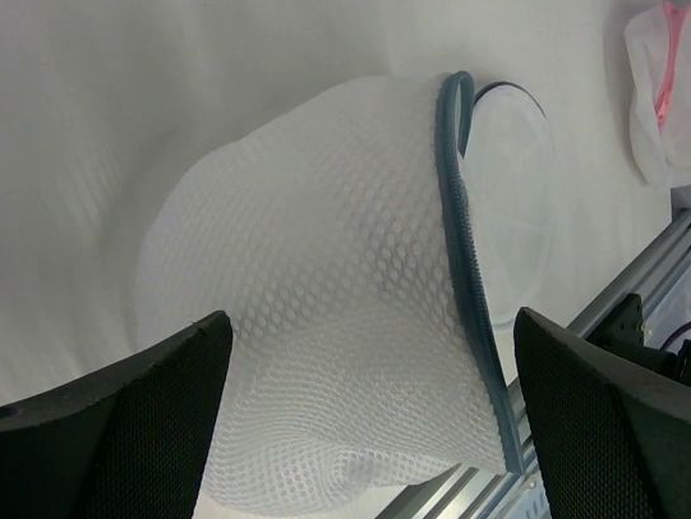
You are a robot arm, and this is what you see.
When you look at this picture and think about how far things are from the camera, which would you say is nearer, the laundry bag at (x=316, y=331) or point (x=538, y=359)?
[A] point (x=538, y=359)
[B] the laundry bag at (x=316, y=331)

[A]

